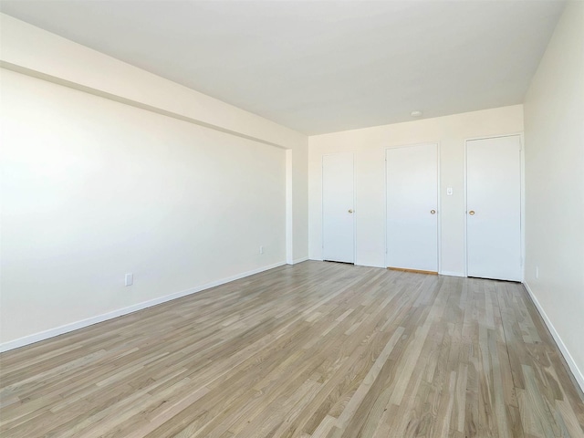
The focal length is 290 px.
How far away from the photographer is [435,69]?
2900 mm

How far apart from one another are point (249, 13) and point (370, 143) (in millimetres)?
3475

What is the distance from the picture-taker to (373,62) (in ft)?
9.02

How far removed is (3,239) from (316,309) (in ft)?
8.93

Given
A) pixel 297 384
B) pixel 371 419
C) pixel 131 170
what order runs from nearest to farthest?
pixel 371 419 → pixel 297 384 → pixel 131 170

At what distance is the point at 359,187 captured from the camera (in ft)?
17.1

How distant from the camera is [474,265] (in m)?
4.30

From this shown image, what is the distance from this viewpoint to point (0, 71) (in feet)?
7.13

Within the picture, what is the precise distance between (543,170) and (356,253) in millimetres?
3019

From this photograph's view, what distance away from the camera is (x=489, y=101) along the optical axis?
382 cm

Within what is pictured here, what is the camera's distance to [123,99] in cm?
283

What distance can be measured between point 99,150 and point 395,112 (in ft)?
12.4

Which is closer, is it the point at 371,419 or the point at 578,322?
the point at 371,419

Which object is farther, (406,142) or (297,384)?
(406,142)

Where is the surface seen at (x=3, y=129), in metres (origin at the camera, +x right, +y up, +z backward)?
(-2.19, 0.68, -2.19)

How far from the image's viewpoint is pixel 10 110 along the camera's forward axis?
222cm

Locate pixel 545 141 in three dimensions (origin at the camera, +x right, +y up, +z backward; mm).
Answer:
(2369, 721, -2703)

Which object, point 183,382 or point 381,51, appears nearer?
point 183,382

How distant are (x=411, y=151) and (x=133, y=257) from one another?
14.0ft

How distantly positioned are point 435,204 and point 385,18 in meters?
3.17

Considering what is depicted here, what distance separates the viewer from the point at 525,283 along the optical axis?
151 inches

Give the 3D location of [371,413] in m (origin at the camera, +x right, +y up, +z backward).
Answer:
(0.42, -1.03, -1.53)

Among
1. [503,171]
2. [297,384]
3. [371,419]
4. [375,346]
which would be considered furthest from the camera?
[503,171]
